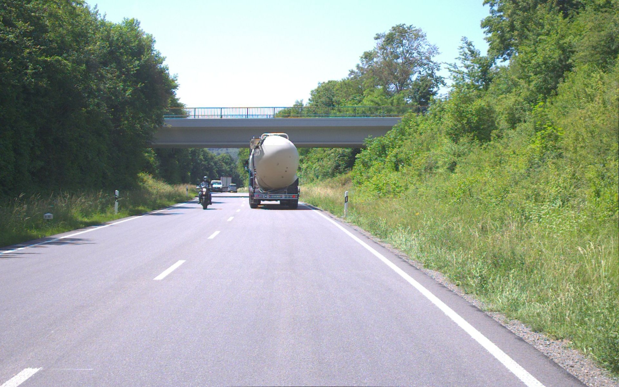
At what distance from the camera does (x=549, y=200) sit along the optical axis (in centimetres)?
3053

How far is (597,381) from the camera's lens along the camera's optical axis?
8.76 meters

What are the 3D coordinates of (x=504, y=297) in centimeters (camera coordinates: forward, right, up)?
(1450, 258, -141)

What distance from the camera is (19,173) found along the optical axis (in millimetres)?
43070

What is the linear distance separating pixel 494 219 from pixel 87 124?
100 feet

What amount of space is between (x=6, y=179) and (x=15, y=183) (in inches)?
40.4

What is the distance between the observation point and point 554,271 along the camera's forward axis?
59.9ft

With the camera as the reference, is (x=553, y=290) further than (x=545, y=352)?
Yes

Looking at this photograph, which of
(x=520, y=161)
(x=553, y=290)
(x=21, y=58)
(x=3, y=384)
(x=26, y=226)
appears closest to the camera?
(x=3, y=384)

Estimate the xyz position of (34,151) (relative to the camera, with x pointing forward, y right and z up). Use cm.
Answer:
(4477, -1105, 154)

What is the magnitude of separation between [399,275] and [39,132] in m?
31.6

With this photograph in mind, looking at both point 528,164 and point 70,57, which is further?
point 70,57

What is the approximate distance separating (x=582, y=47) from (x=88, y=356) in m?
48.2

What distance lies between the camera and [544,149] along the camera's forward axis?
35.0m

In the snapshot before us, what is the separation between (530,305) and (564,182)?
17.9m

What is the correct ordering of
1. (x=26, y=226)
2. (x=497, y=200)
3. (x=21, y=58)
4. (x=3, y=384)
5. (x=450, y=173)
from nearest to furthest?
(x=3, y=384)
(x=26, y=226)
(x=497, y=200)
(x=21, y=58)
(x=450, y=173)

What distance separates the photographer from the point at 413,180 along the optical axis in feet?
205

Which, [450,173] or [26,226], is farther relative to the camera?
[450,173]

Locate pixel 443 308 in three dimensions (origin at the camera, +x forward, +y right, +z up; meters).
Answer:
(13.00, 1.60, -1.39)

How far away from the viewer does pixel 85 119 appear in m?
52.1

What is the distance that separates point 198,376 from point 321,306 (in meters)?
4.86

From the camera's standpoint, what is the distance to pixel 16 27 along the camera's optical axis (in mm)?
37674

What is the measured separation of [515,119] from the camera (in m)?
54.9
